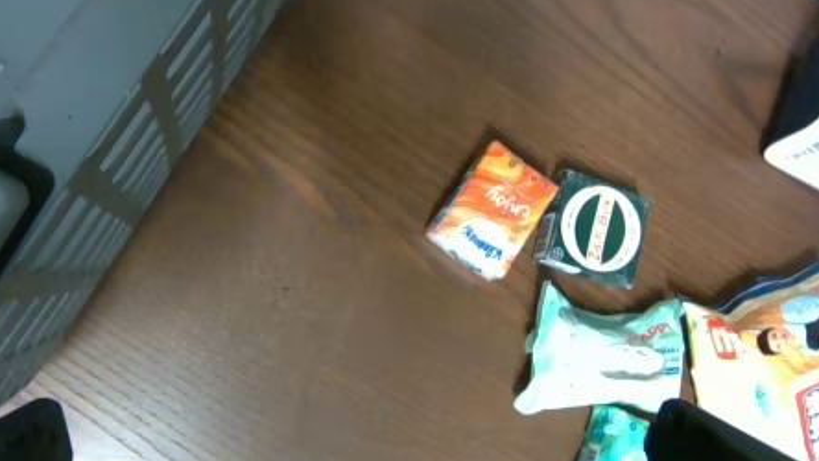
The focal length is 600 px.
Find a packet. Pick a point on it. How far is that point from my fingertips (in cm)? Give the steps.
Where the fingertips would meet: pixel (347, 436), depth ≈ 9.5 cm
Packet: pixel (609, 358), depth ≈ 36.6 cm
Forward = object depth - fingertip depth = 36.6 - 9.5 = 27.1 cm
Right of the fingertips ≈ 15.8 cm
Down from the fingertips ≈ 4.9 cm
Distance = sqrt(forward^2 + right^2 + down^2) = sqrt(27.1^2 + 15.8^2 + 4.9^2) = 31.7 cm
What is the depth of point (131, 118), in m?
0.18
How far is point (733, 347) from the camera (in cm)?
38.6
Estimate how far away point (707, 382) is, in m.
0.38
